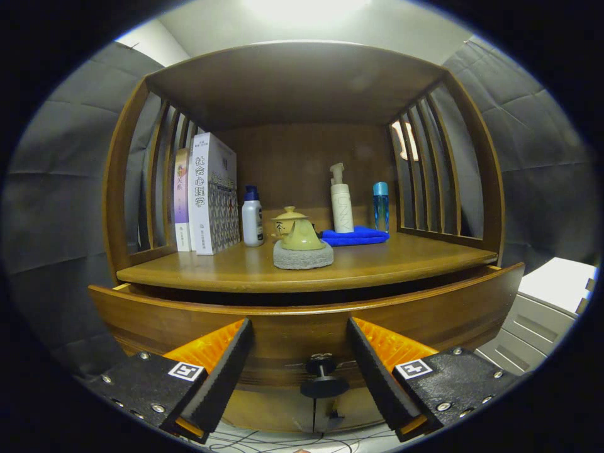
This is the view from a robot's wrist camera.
farther of the surface at (303, 140) and the surface at (197, 235): the surface at (303, 140)
farther of the surface at (348, 97) and the surface at (277, 340): the surface at (348, 97)
farther of the surface at (401, 199) and the surface at (196, 254): the surface at (401, 199)
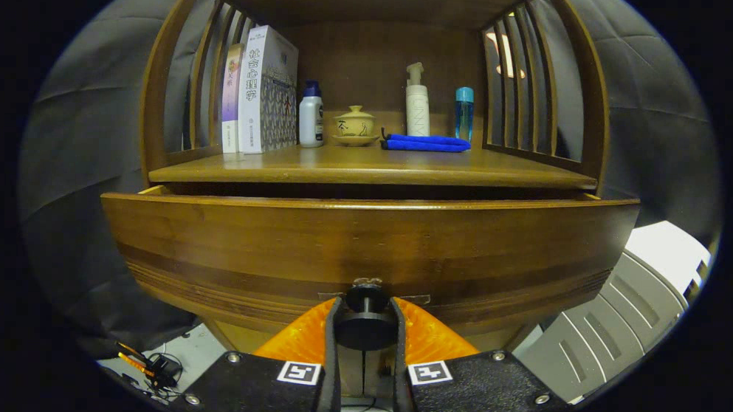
farther of the surface at (431, 277) and the surface at (321, 148): the surface at (321, 148)
farther of the surface at (473, 263) and the surface at (349, 164): the surface at (349, 164)
farther of the surface at (343, 179) and the surface at (427, 283): the surface at (343, 179)
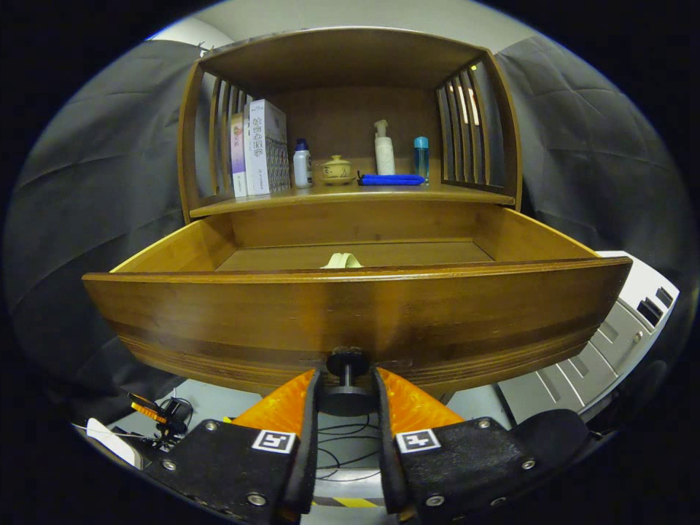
farther of the surface at (308, 238) and the surface at (405, 144): the surface at (405, 144)
farther of the surface at (492, 240) and the surface at (261, 379): the surface at (492, 240)
farther of the surface at (283, 117) and the surface at (483, 292): the surface at (283, 117)
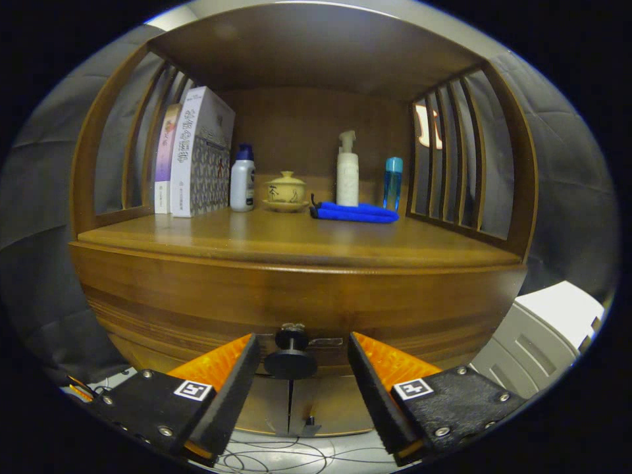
farther of the surface at (229, 220) and the surface at (323, 178): the surface at (323, 178)
farther of the surface at (423, 230) and the surface at (369, 143): the surface at (369, 143)
farther of the surface at (465, 202) and the surface at (218, 388): the surface at (465, 202)
